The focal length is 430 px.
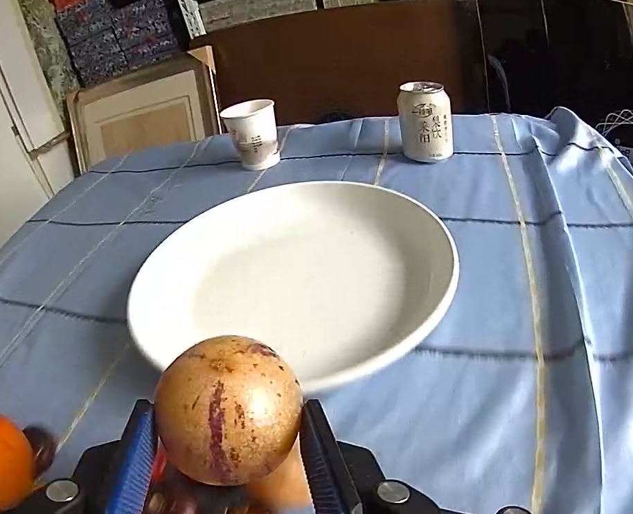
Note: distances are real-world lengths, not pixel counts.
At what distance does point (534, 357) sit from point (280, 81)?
1247mm

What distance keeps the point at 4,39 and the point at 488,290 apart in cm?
172.5

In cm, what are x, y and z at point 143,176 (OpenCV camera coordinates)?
(-27.1, -13.3, 63.6)

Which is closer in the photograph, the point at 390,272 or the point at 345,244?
the point at 390,272

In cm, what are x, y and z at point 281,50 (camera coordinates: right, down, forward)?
(-8.4, -66.2, 125.3)

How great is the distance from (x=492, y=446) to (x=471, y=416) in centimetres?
2.4

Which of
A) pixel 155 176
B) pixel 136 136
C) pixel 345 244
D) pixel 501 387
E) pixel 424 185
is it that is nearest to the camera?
pixel 501 387

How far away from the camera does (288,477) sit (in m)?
0.184

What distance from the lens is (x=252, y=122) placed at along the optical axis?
0.528m

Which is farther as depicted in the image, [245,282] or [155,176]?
[155,176]

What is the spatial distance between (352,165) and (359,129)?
11.1 cm

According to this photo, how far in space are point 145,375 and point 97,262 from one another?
0.212 metres

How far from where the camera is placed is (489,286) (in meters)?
0.320

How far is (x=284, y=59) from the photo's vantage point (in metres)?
1.264

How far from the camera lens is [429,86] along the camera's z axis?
484 mm

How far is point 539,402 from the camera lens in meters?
0.229

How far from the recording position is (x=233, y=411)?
0.099 metres

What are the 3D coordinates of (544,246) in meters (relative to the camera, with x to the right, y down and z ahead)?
(0.206, -0.014, 0.346)

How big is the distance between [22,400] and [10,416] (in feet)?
0.063

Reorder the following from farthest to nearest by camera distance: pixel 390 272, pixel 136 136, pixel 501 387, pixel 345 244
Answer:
pixel 136 136
pixel 345 244
pixel 390 272
pixel 501 387

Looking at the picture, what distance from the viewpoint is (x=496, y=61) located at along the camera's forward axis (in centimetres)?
104.3

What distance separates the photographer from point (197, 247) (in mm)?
390

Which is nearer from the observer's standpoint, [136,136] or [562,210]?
[562,210]
